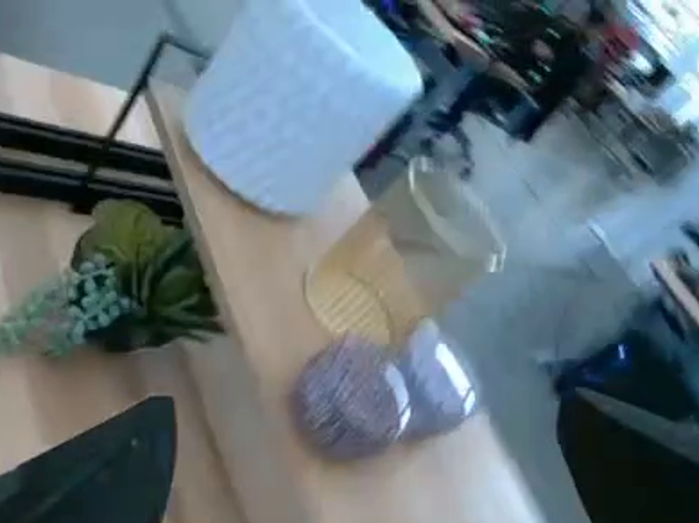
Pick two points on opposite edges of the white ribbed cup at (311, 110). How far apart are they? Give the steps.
True size ≈ 11.0 cm
Edges: (228, 34), (362, 156)
Size in the image = sqrt((362 - 228)^2 + (156 - 34)^2) = 181 px
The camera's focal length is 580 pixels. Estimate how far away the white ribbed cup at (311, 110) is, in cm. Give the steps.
Distance = focal length * true size / size in the image = 580 * 11.0 / 181 = 35.2 cm
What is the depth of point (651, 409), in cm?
268.0
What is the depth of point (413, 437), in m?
0.344
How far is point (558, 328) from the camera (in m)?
3.407
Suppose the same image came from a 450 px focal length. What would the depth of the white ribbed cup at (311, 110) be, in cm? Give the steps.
Distance = focal length * true size / size in the image = 450 * 11.0 / 181 = 27.3 cm
